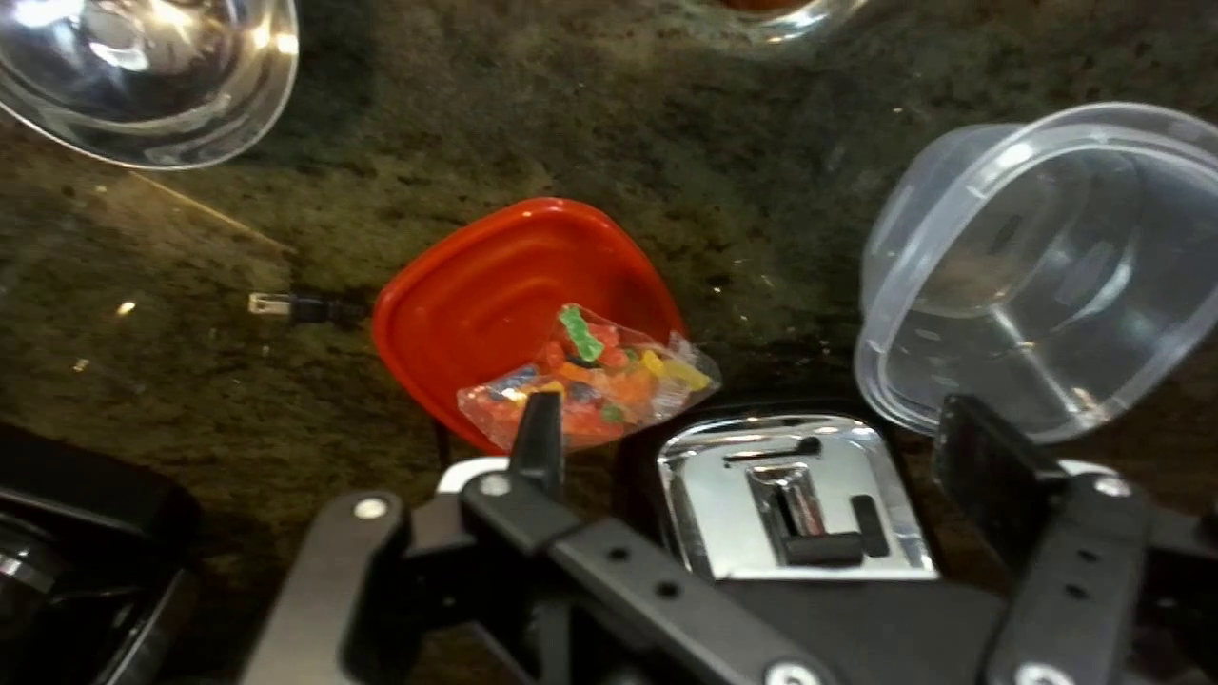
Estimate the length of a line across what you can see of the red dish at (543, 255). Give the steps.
Physical size ≈ 15.3 cm
Edge pixels: (406, 387), (633, 243)
Size in pixels = sqrt((633 - 406)^2 + (387 - 243)^2) = 269 px
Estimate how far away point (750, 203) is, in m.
0.36
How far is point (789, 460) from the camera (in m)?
0.39
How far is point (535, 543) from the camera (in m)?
0.10
